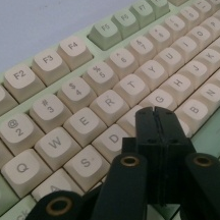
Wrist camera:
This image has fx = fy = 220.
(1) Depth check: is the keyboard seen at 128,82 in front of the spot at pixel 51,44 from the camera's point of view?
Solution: Yes
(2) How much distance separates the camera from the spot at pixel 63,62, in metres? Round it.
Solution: Approximately 0.14 metres.
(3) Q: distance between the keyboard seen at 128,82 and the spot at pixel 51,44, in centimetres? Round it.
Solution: approx 10 centimetres
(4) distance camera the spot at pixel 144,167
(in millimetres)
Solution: It's roughly 65 millimetres from the lens.
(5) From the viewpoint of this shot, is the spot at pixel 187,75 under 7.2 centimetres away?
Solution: No
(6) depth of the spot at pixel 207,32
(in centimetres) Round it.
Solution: Looks like 17 centimetres.
